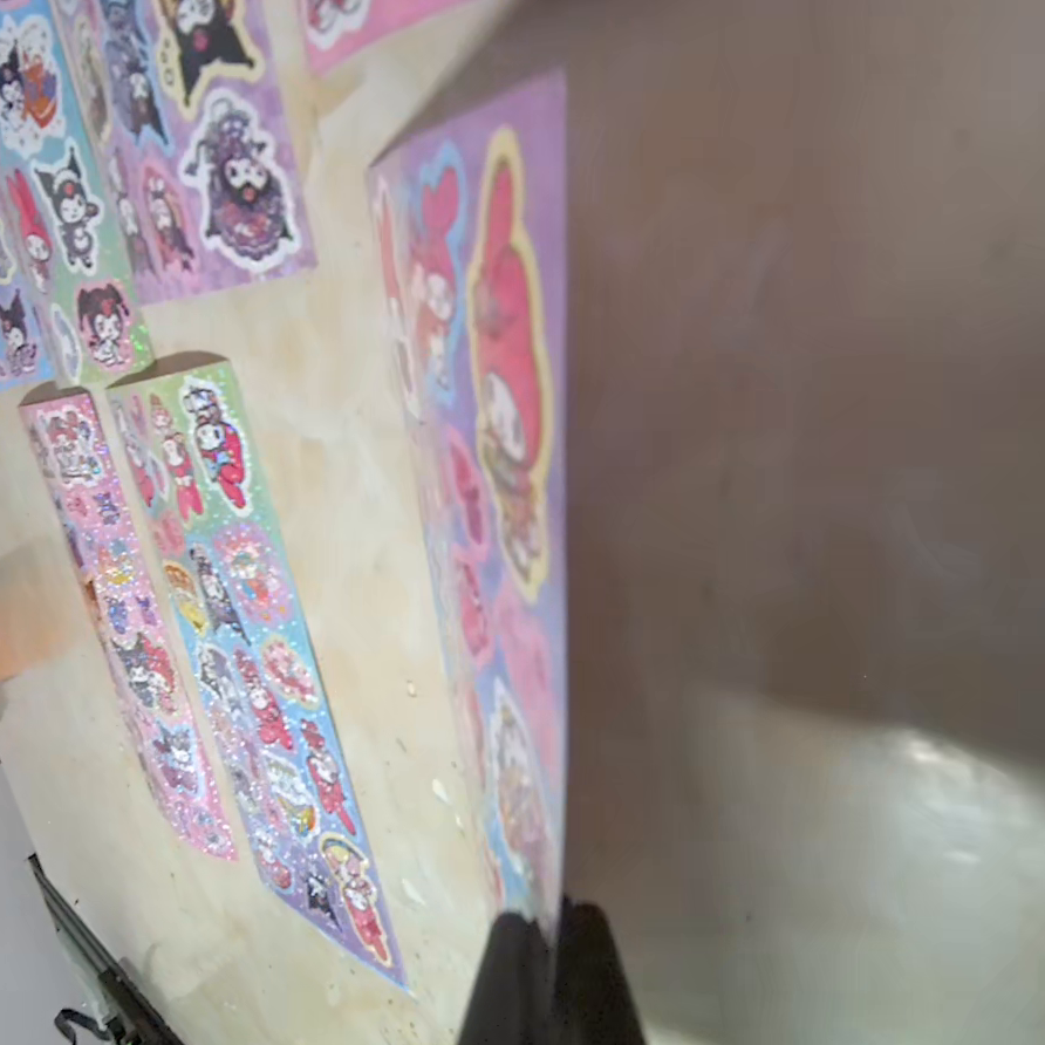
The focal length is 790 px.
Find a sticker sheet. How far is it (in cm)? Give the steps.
Location: (182, 417)
Edge pixels: (168, 375), (330, 936)
Apparent size = √((330 − 168)² + (936 − 375)²) = 584 px
Physical size ≈ 16.8 cm
Distance from the camera = focal length × physical size ÷ apparent size = 790 × 16.8 ÷ 584 = 22.7 cm
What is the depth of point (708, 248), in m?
0.09
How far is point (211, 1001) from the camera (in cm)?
40.7
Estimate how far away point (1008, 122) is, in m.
0.07
